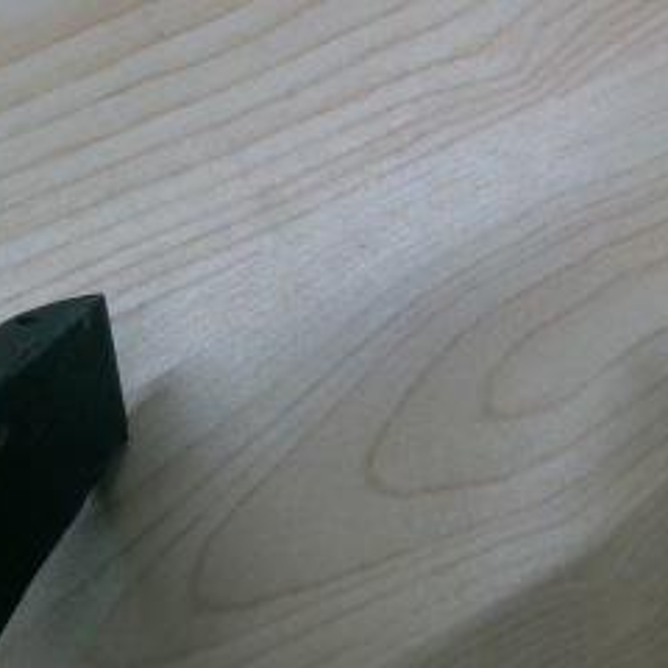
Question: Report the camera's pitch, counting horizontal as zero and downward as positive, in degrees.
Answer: 68

